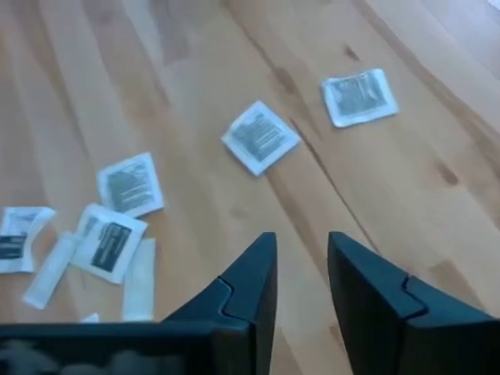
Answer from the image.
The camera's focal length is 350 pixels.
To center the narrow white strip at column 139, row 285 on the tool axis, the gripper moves 12 cm to the left and 11 cm down.
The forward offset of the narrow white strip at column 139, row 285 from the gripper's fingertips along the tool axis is 13 cm.
